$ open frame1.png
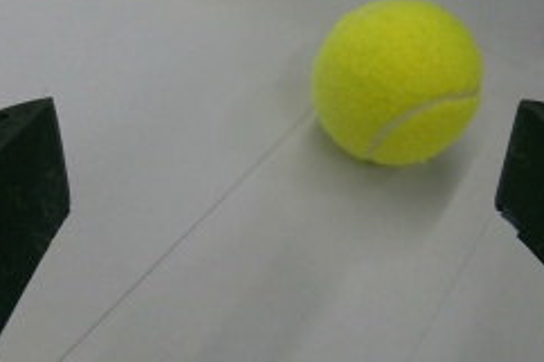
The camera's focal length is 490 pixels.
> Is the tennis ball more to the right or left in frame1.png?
Right.
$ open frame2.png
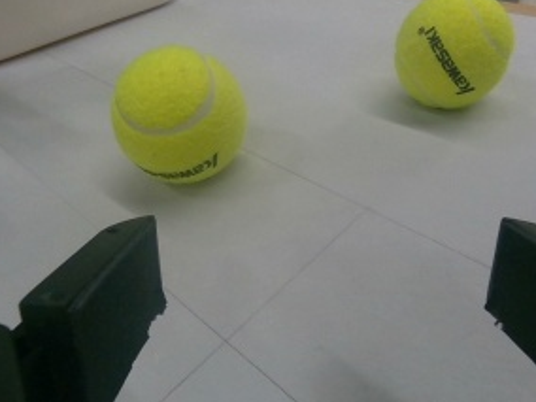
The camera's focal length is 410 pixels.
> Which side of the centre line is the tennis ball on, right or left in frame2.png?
Left.
